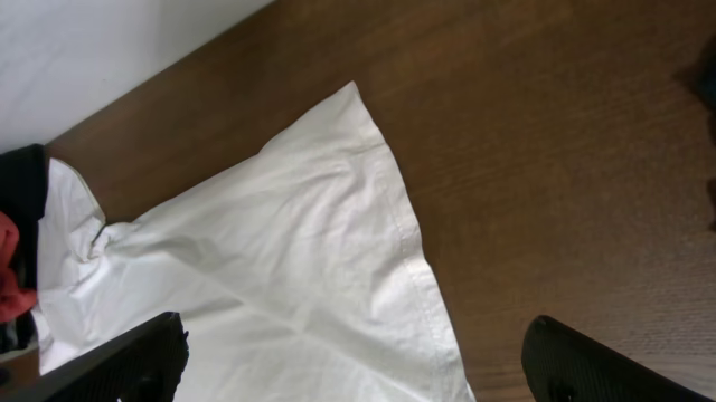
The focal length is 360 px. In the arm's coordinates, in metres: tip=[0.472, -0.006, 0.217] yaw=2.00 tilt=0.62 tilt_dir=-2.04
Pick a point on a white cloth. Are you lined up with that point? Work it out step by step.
White cloth: at (276, 252)
Going straight down, the gripper lands at: (465, 254)
Offset right in the picture ≈ -0.186 m
Offset up in the picture ≈ -0.008 m
Picture right, in the arm's axes = (cos(yaw), sin(yaw)) = (cos(2.00), sin(2.00)) = (-0.416, 0.909)
Picture up, in the arm's axes = (-sin(yaw), cos(yaw)) = (-0.909, -0.416)
Move = offset right · picture right + offset up · picture up = -0.186 · (-0.416, 0.909) + (-0.008) · (-0.909, -0.416) = (0.085, -0.166) m
Target = tip + move = (0.472, -0.006) + (0.085, -0.166) = (0.557, -0.172) m
Distance to move = √(0.085² + (-0.166)²) = 0.186 m
Lined up (within 0.02 m)? 0.186 ≥ 0.02, so no
